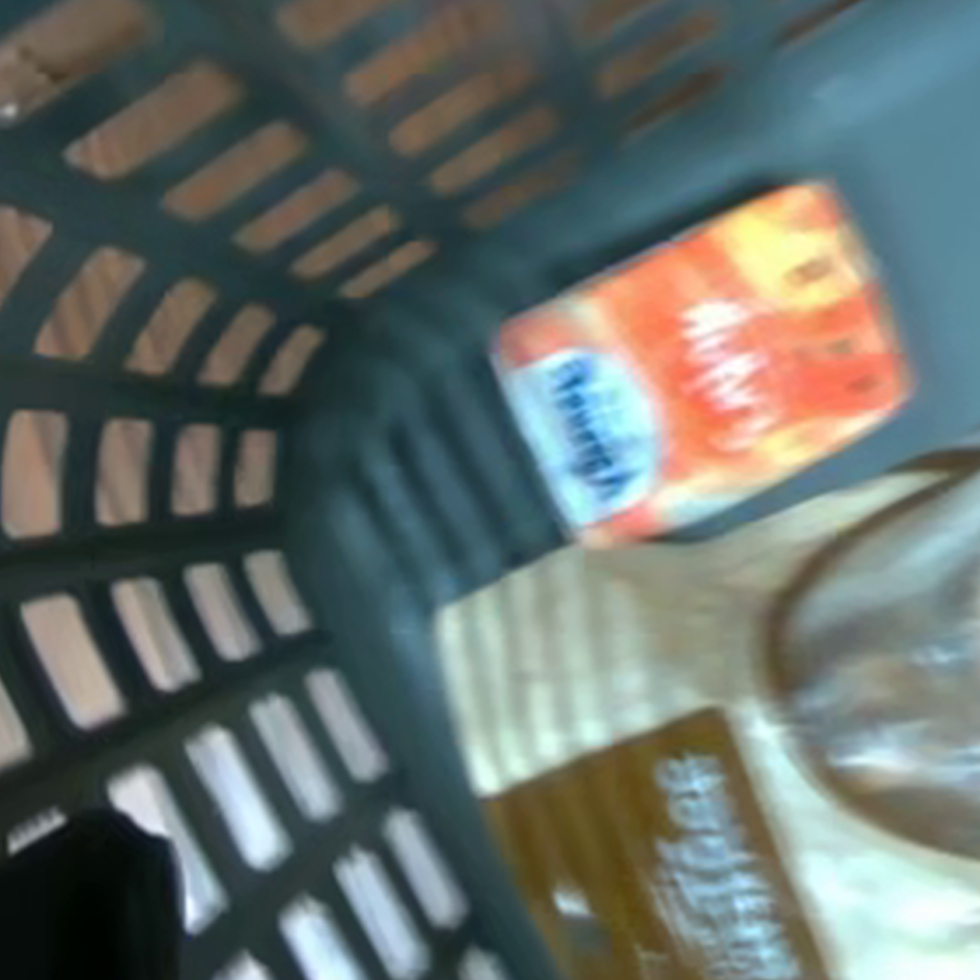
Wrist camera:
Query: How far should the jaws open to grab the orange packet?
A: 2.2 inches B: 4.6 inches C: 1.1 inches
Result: A
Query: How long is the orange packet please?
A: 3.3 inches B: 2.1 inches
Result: A
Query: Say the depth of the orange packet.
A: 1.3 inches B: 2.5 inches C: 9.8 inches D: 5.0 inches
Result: C
